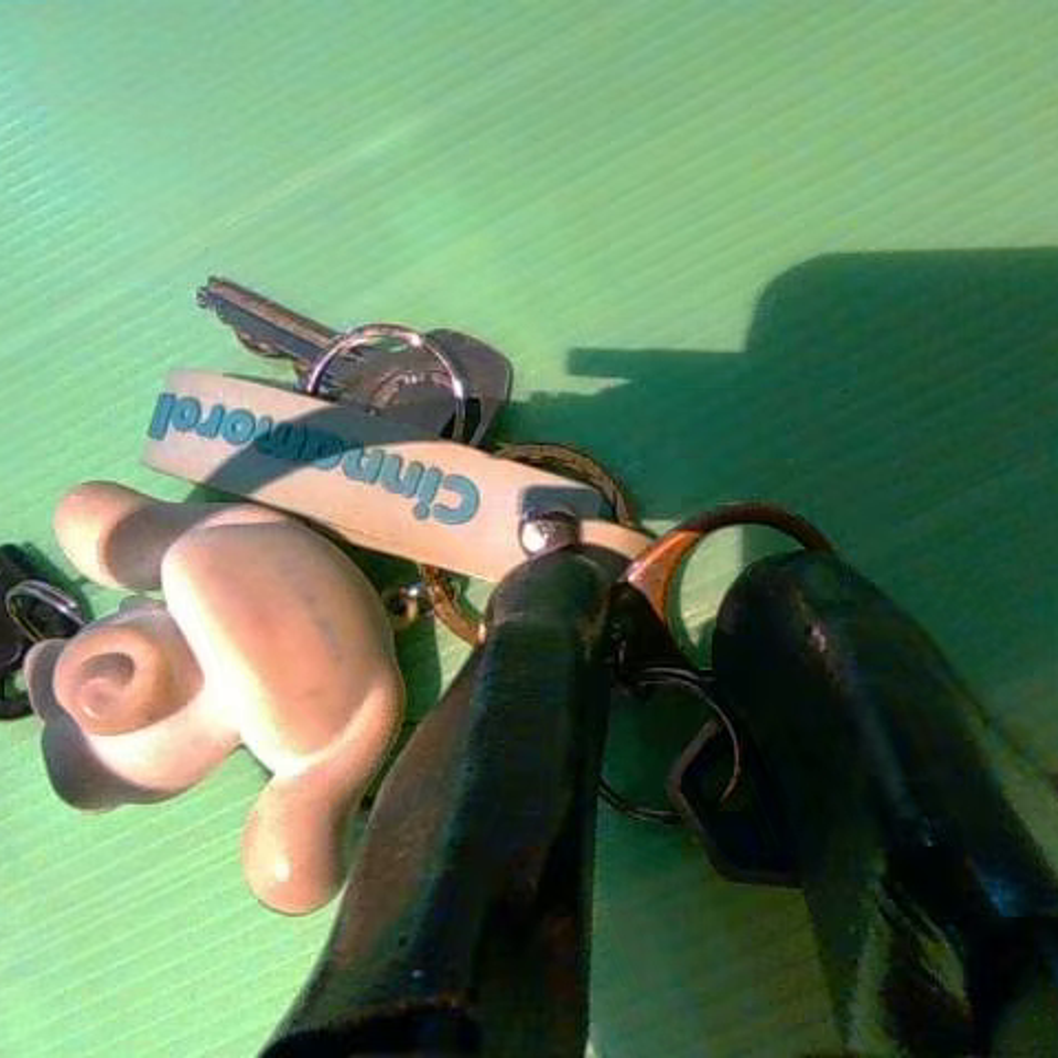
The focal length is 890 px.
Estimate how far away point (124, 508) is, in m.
0.110
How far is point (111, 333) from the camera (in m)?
0.138
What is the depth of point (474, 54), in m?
0.135
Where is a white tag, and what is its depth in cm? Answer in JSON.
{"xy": [413, 497], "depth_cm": 10.9}
